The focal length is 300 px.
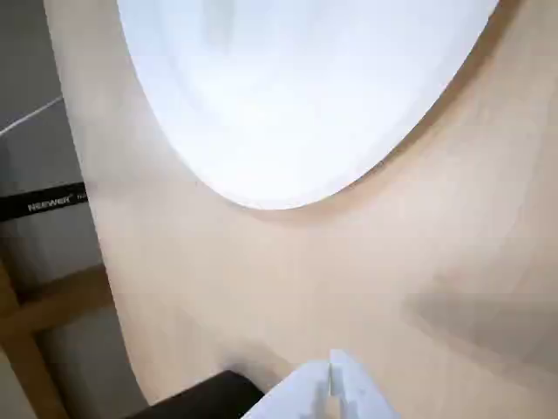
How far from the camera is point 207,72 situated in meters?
0.145

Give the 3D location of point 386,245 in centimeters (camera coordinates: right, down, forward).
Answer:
(5.0, 0.6, 11.5)

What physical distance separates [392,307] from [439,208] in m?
0.045

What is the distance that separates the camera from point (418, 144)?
9.8 centimetres

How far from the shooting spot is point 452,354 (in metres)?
0.111

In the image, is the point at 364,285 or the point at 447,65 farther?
the point at 364,285

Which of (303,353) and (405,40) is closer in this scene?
(405,40)

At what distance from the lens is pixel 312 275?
0.145m

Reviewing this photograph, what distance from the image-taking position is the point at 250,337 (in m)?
0.198

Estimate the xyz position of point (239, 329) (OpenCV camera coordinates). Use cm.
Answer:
(-1.0, 6.8, 20.4)

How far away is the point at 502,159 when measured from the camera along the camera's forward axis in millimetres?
85

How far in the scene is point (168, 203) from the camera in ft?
0.708

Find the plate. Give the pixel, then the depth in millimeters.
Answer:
(296,96), 116 millimeters

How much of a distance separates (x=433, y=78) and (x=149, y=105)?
0.163 m

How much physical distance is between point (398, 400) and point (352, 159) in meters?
0.108

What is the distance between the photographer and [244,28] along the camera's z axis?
0.125 m

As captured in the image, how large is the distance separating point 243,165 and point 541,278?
0.114 m

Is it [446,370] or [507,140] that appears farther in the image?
[446,370]
